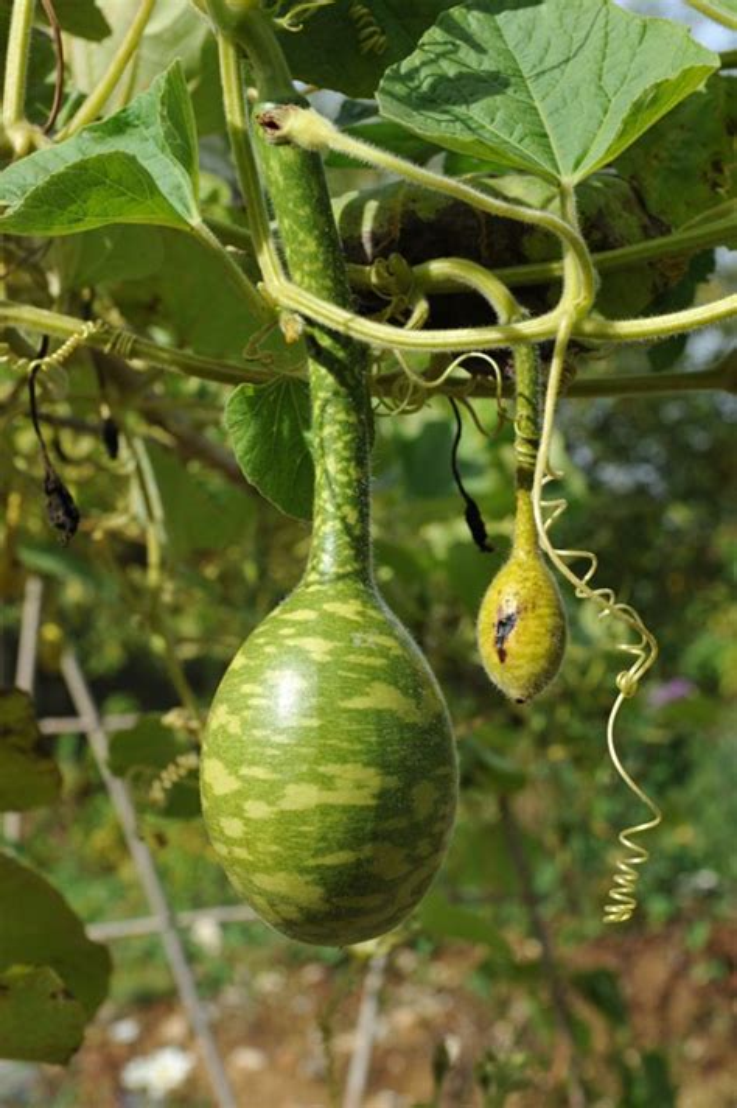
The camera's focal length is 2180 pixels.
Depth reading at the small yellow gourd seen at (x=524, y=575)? About 35.7 in
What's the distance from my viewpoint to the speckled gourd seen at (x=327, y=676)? About 36.0 in
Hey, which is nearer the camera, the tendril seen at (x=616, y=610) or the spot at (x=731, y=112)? The tendril seen at (x=616, y=610)
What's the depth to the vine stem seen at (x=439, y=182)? About 34.4 in
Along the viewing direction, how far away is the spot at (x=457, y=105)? About 36.0 in
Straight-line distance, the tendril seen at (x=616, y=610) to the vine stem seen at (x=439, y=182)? About 8.0 in
